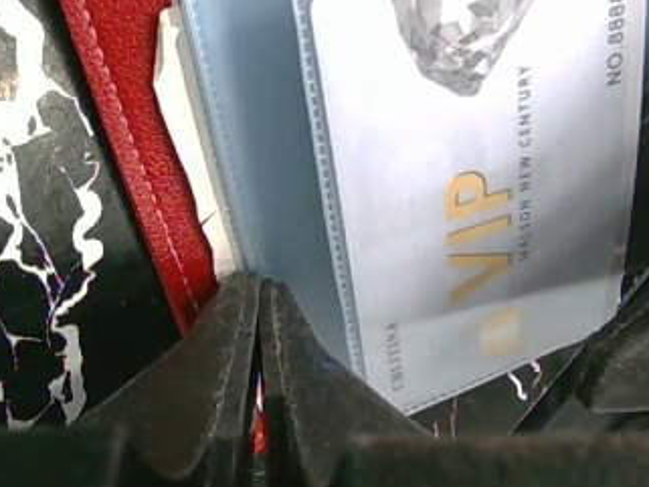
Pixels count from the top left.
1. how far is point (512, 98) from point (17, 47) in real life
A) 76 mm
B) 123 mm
A
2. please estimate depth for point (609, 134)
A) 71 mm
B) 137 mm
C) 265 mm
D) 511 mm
B
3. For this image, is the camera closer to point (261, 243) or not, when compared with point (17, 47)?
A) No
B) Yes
A
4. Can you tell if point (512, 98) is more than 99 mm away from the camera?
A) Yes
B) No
A
